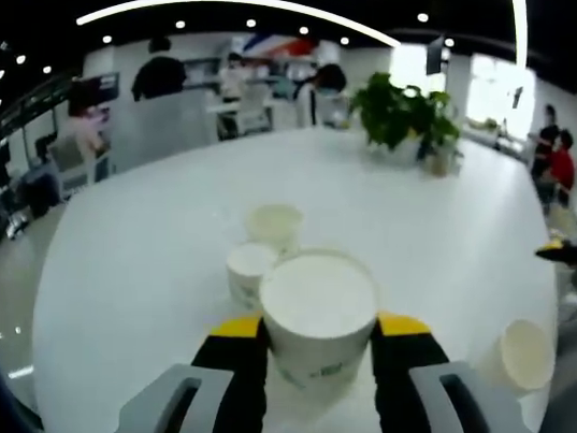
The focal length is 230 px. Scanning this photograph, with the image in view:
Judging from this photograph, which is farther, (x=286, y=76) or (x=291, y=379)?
(x=286, y=76)

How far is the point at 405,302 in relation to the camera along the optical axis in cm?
25.0

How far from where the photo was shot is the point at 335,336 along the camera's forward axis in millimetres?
73

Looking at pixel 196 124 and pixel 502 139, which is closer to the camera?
pixel 196 124

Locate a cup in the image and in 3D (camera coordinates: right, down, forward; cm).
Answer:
[318, 306], at (1.1, 3.6, 8.6)

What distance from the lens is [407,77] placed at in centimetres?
409.9

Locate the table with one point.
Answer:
(117, 266)

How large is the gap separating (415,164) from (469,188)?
0.701 feet

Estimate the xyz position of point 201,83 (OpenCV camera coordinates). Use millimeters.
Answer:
(-1843, -2687, 3859)

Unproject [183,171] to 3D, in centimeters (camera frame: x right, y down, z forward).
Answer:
(-34.1, -14.3, 67.3)

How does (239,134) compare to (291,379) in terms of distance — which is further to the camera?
(239,134)

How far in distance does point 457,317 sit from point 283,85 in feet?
17.689

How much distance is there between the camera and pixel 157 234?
1.267 feet

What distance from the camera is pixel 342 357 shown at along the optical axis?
0.080m

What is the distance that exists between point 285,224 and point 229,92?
3.993 meters

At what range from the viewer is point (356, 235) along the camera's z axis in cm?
37.4

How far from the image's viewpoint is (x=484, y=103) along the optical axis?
2.986 m

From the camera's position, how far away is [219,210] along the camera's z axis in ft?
1.493

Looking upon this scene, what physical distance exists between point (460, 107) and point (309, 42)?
390.3 cm
